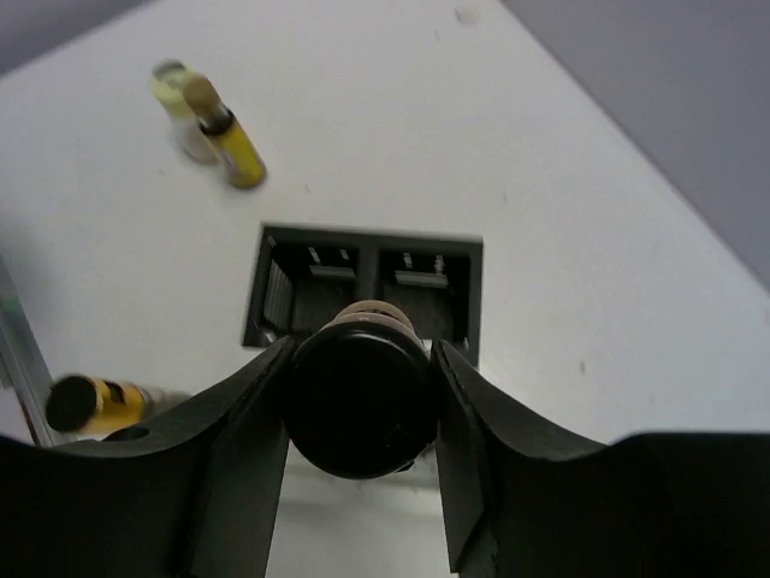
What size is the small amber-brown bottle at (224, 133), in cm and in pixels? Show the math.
Actual span ≈ 12.7 cm
Endpoints: (193, 77), (253, 185)
Span in pixels = √((253 - 193)² + (185 - 77)²) = 124 px
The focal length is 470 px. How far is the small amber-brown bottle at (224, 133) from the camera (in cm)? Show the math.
Depth = focal length × actual span / span in pixels = 470 × 12.7 / 124 = 48.1 cm
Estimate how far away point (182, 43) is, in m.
0.642
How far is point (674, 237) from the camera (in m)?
0.539
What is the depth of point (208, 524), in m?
0.072
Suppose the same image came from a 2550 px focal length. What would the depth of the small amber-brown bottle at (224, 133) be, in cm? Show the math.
Depth = focal length × actual span / span in pixels = 2550 × 12.7 / 124 = 261.2 cm
